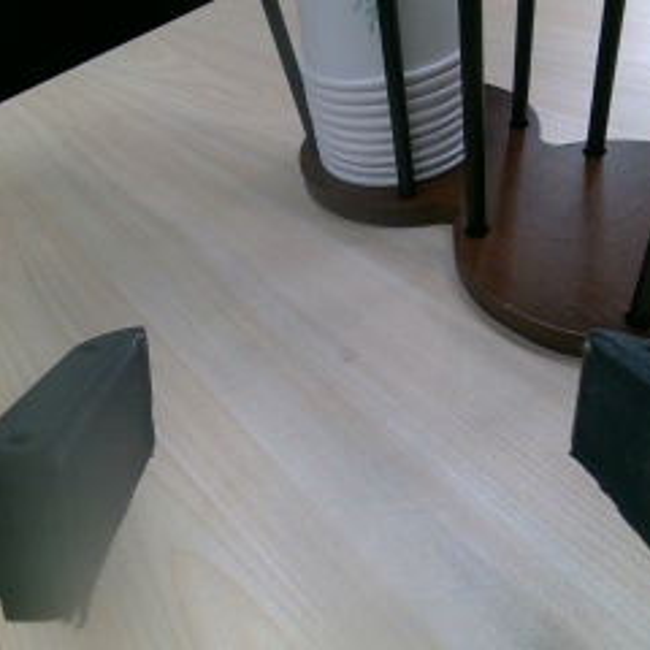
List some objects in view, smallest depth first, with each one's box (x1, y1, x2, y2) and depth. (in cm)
1. white paper cup: [303, 49, 460, 100], 21.2 cm
2. white paper cup: [306, 65, 460, 111], 21.4 cm
3. white paper cup: [309, 89, 460, 127], 21.8 cm
4. white paper cup: [309, 95, 463, 141], 22.2 cm
5. white paper cup: [328, 133, 463, 171], 23.1 cm
6. white paper cup: [317, 119, 463, 160], 23.9 cm
7. white paper cup: [320, 149, 463, 187], 24.3 cm

